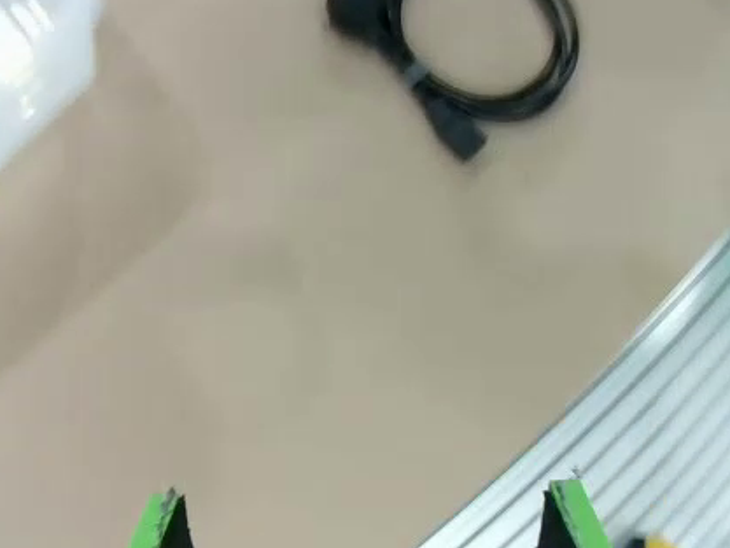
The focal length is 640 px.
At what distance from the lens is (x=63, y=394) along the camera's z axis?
0.367 m

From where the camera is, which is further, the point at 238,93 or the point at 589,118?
the point at 589,118

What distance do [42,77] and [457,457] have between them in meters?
0.350

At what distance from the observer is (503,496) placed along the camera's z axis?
1.846 ft

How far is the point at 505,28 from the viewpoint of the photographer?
456mm

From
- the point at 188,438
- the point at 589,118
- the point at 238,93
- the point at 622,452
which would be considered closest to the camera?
the point at 188,438

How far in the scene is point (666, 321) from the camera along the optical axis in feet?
2.025

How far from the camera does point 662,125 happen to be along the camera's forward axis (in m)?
0.474

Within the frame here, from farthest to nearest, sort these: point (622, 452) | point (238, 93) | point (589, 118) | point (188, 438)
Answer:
point (622, 452)
point (589, 118)
point (238, 93)
point (188, 438)

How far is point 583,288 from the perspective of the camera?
0.442 metres

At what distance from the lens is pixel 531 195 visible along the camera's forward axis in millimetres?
443

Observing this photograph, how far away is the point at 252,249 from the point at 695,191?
0.356 metres

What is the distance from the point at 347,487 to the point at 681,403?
1.356ft

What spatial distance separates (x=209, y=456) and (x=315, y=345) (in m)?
0.098

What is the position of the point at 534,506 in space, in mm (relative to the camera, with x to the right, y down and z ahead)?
(164, 223, 567)

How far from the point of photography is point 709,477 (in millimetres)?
610

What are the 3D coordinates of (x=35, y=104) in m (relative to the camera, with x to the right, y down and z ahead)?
(-0.197, -0.105, 0.338)

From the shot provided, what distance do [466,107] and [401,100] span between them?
0.045 meters

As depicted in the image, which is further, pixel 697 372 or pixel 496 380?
pixel 697 372

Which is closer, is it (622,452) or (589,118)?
(589,118)

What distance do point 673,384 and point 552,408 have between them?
0.268 m

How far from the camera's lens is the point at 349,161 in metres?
0.420

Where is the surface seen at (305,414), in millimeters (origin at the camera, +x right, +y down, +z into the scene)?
(-38, 89, 395)
